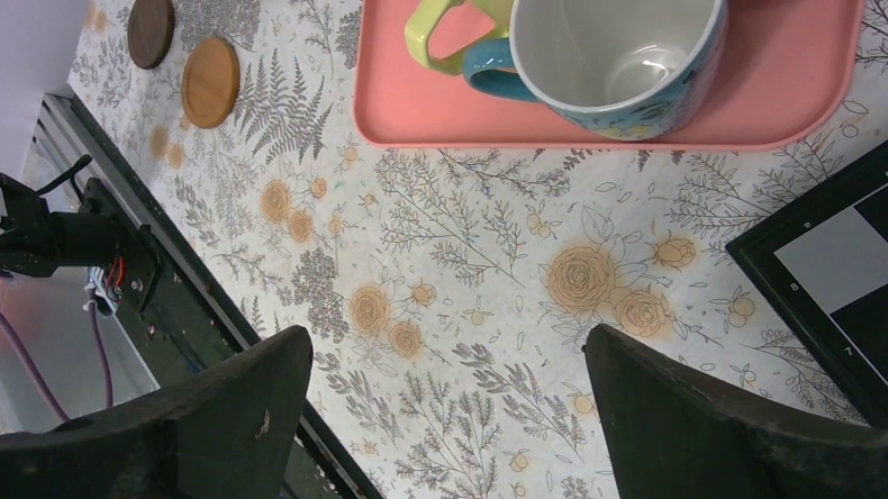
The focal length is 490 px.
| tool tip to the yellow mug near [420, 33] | 6 inches |
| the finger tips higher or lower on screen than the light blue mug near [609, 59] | lower |
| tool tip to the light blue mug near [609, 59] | 8 inches |
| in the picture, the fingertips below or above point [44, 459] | above |
